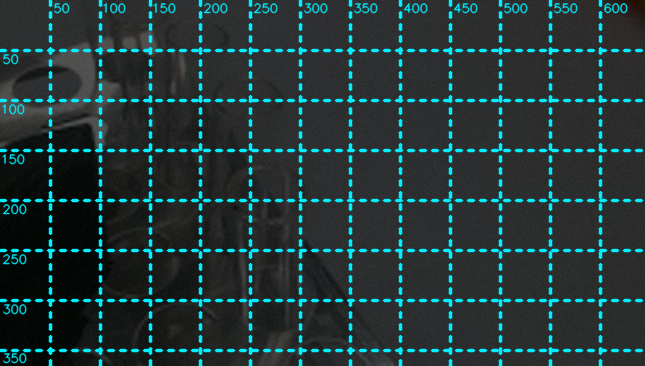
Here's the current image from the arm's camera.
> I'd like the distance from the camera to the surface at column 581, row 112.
33.4 cm
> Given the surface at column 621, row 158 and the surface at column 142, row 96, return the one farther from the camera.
The surface at column 621, row 158
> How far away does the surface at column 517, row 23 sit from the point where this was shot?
38.2 cm
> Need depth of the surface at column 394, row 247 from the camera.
26.4 cm
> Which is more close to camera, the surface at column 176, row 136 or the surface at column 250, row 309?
The surface at column 250, row 309
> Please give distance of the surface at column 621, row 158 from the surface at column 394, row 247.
13.2 cm
